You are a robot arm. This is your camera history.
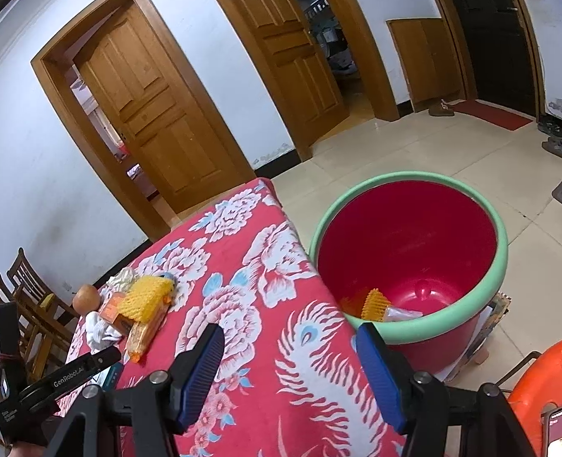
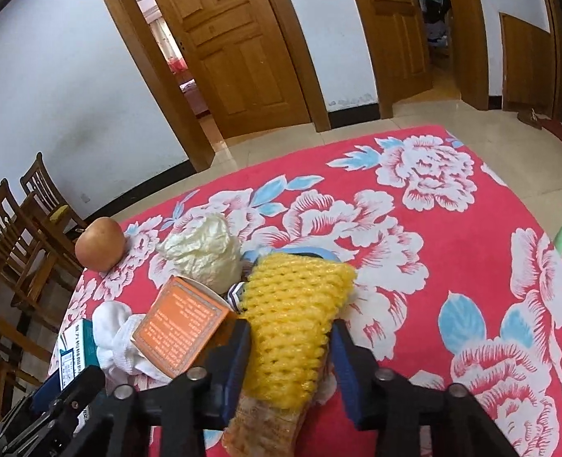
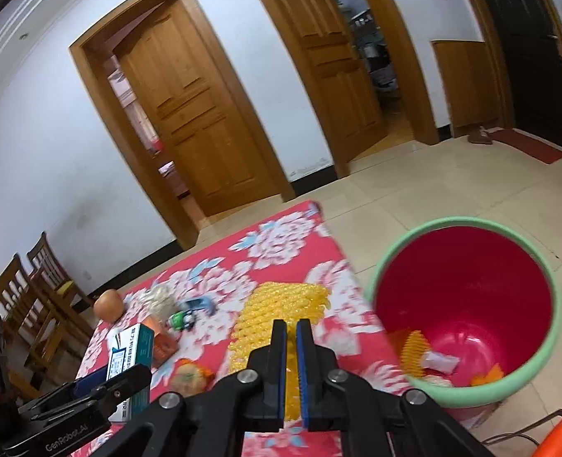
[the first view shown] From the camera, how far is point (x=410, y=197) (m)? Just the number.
0.34
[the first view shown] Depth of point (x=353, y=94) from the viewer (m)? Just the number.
2.99
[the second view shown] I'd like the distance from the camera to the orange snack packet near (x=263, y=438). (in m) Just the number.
0.09
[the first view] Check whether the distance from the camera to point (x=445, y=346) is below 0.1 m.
No.
